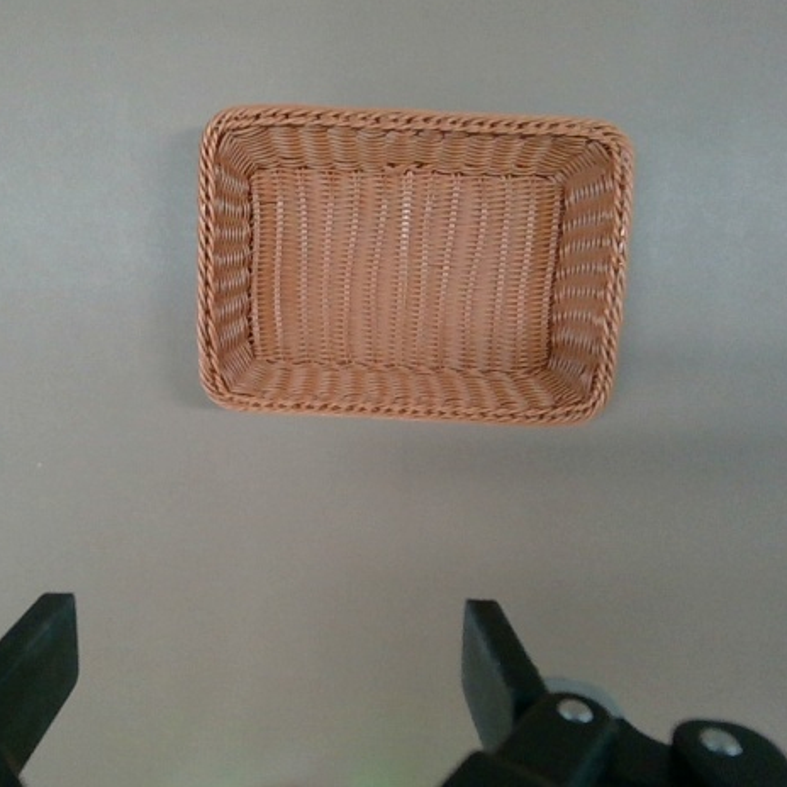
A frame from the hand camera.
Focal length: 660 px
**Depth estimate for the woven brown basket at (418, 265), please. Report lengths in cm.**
58.9

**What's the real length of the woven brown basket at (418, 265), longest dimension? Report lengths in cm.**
34.0

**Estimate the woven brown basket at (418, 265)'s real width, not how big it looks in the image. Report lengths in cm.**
24.3

